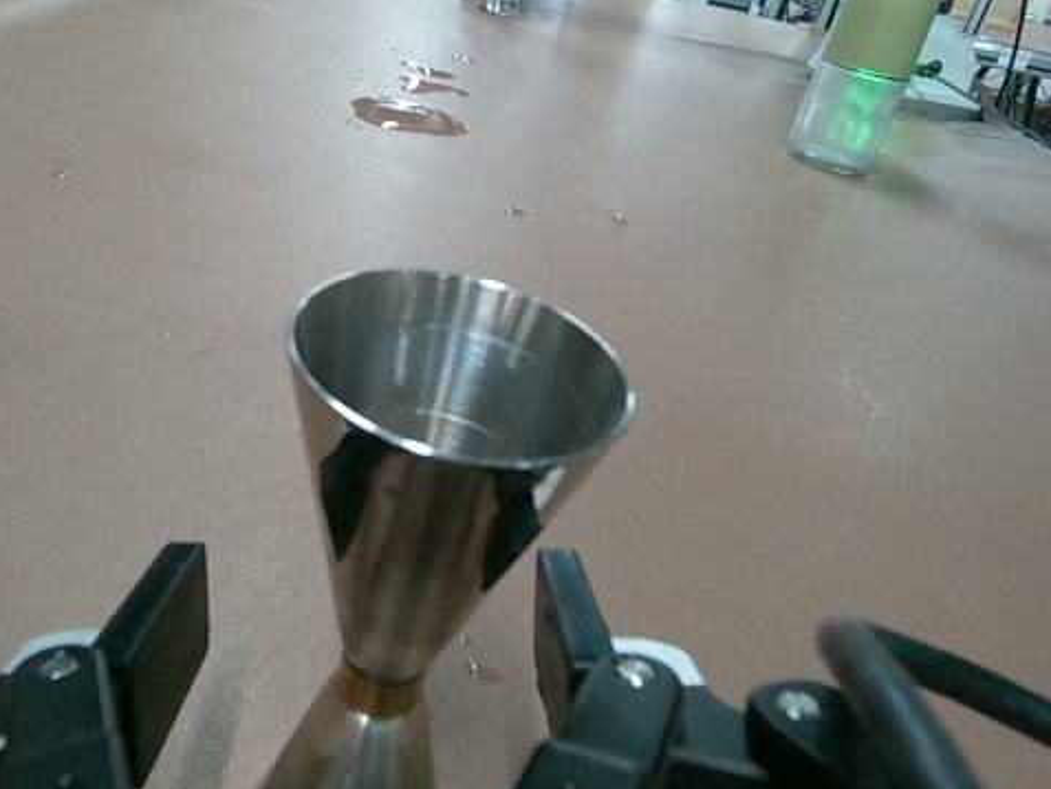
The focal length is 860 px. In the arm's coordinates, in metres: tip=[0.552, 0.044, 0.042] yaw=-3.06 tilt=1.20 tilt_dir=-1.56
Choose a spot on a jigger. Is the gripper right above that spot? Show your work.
Jigger: pixel (457, 402)
Spot straight below the gripper: (369, 612)
Gap right in the image ≈ 0.007 m
Gap up in the image ≈ -0.006 m, ignoring height (the point only appears above the landing spot because of the viewpoint)
Image right, in the arm's axes = (cos(yaw), sin(yaw)) = (cos(-3.06), sin(-3.06)) = (-0.997, -0.082)
Image up, in the arm's axes = (-sin(yaw), cos(yaw)) = (0.082, -0.997)
Move = gap right * image right + gap up * image up = 0.007 * (-0.997, -0.082) + (-0.006) * (0.082, -0.997) = (-0.007, 0.005) m
Target = tip + move = (0.552, 0.044) + (-0.007, 0.005) = (0.545, 0.049) m
Length of the move = sqrt((-0.007)^2 + 0.005^2) = 0.009 m
Lined up (within 0.02 m)? 0.009 < 0.02, so yes
